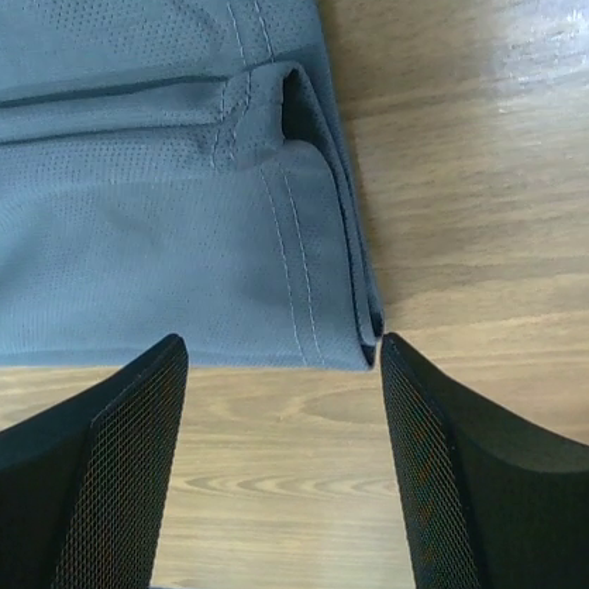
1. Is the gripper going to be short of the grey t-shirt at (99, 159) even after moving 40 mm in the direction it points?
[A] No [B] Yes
A
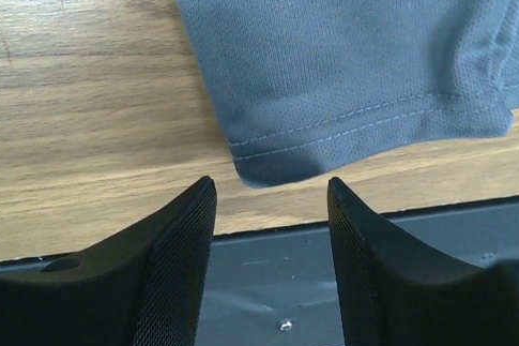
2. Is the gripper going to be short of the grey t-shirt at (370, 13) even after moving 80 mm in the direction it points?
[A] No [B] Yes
A
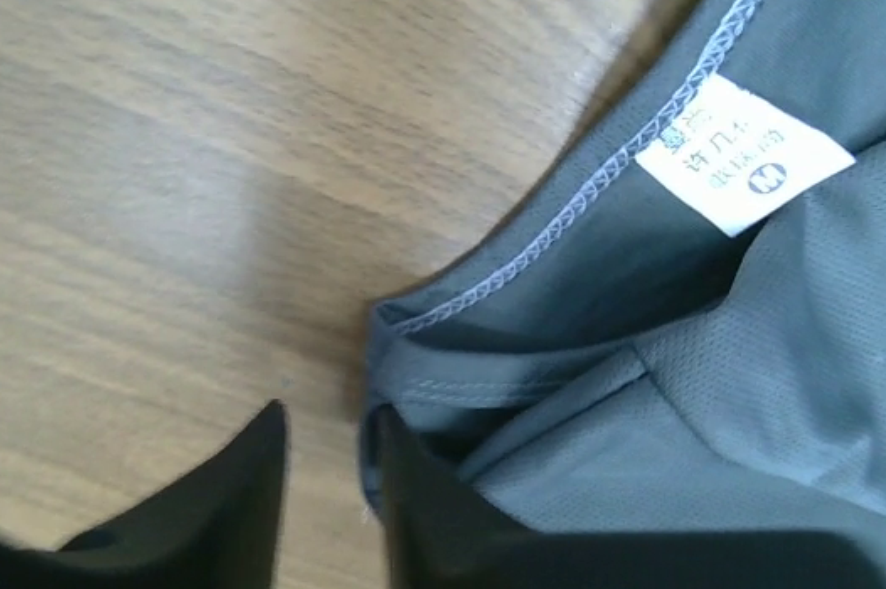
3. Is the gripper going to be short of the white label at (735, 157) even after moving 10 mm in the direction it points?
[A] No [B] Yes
B
